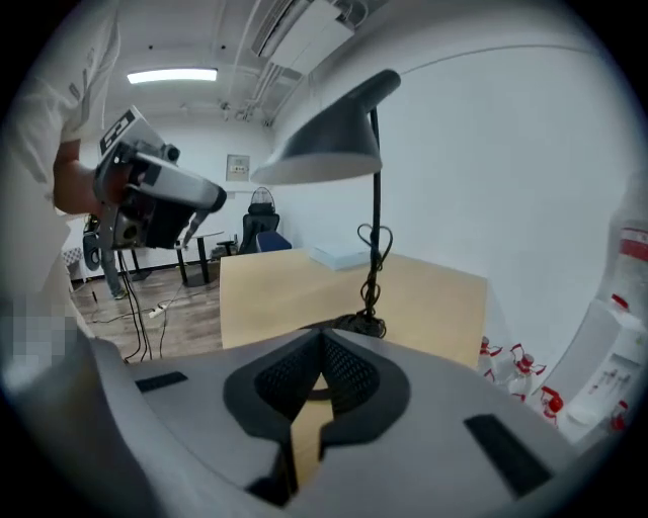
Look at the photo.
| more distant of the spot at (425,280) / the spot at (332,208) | spot at (332,208) |
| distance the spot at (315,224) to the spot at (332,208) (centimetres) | 36 |
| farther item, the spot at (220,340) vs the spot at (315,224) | spot at (315,224) |
